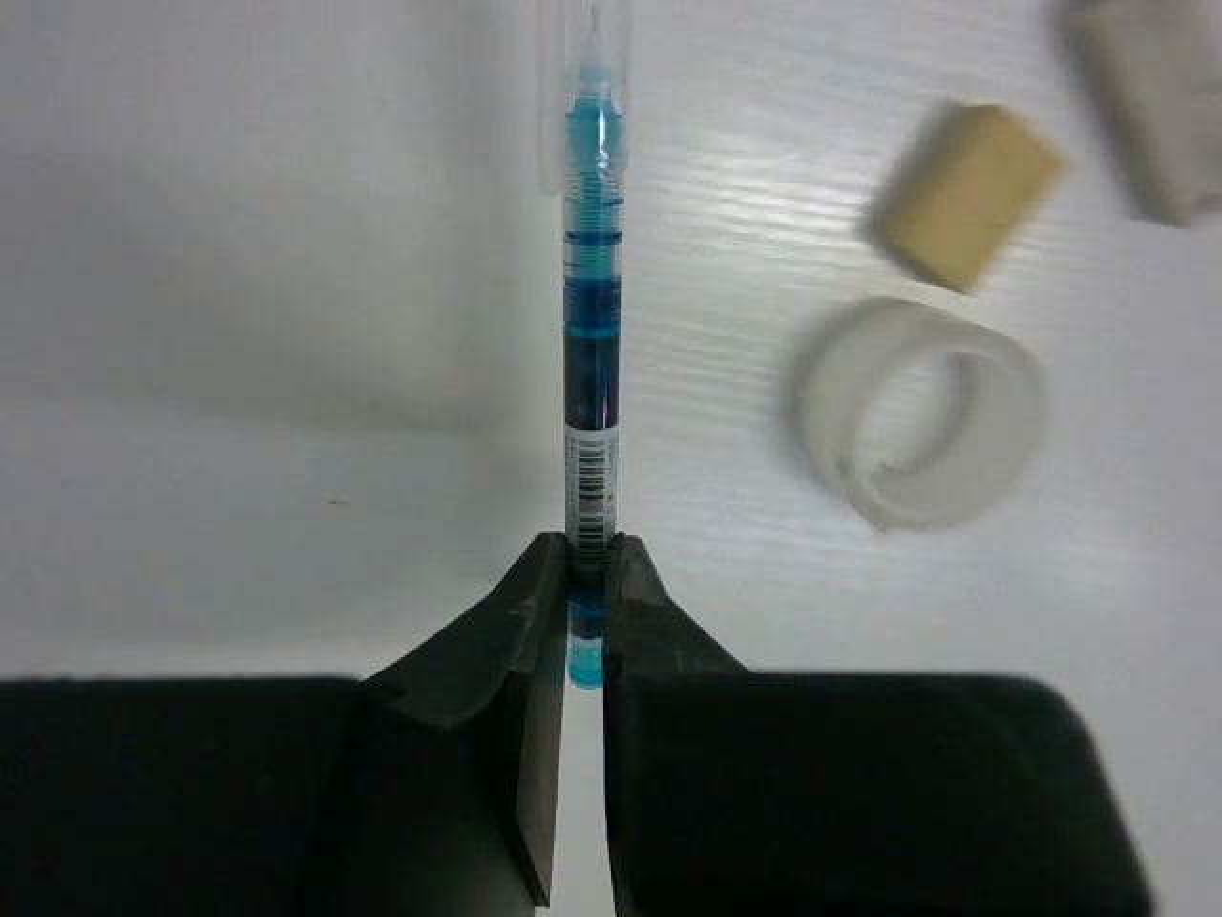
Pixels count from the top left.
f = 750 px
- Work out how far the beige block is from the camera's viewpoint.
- about 14.9 centimeters
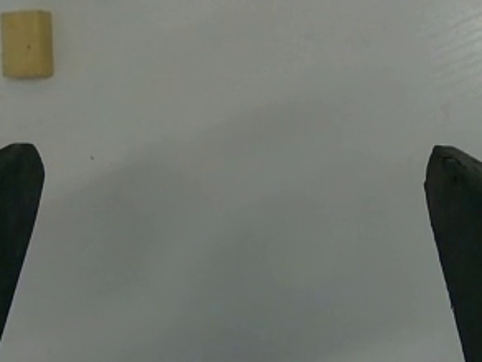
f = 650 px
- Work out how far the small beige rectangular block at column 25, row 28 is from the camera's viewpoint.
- about 31.2 centimeters
